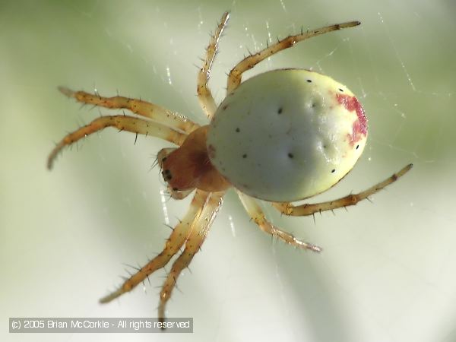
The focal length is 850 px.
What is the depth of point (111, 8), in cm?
4.1
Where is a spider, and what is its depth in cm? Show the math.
Pixel: (245, 149)
Edges: (50, 167), (360, 109)
Span in pixels = sqrt((360 - 50)^2 + (167 - 109)^2) = 315 px
Physical span: about 1.0 cm
Depth = focal length * physical span / span in pixels = 850 * 1.0 / 315 = 2.7 cm
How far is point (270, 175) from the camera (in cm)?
2.7
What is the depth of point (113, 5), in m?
0.04
